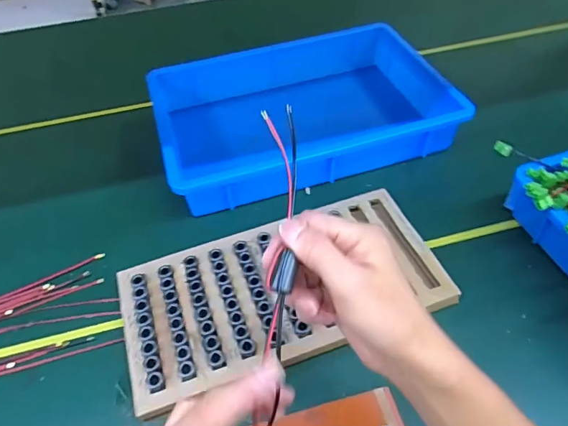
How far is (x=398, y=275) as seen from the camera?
277 millimetres

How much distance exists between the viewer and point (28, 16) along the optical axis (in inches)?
78.59

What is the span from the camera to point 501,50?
0.820m

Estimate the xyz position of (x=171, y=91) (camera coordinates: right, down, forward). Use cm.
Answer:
(-18.9, -20.3, 71.3)

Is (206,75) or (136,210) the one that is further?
(206,75)

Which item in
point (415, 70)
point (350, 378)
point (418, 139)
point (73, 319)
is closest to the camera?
point (350, 378)

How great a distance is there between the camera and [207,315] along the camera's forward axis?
0.462m

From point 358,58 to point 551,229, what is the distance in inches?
17.25

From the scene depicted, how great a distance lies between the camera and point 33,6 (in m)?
2.034

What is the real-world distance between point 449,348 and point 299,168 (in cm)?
35.0

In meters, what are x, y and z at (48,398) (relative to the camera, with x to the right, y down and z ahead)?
(-0.244, 0.192, 0.441)

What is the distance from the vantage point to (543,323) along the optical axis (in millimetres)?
460

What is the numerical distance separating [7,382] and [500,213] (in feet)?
2.052

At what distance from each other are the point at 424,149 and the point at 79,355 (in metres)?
0.512

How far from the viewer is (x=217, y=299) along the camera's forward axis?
0.474 m

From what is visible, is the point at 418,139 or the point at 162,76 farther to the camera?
the point at 162,76

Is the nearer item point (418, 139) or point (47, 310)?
point (47, 310)

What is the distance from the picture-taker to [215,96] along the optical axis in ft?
2.449

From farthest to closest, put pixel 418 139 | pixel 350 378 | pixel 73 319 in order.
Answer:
pixel 418 139 > pixel 73 319 > pixel 350 378

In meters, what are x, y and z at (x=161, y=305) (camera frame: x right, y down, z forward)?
(-0.136, 0.103, 0.471)

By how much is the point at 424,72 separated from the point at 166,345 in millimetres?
528

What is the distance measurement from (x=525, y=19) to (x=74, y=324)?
92.6 cm

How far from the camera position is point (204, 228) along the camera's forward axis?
1.911ft
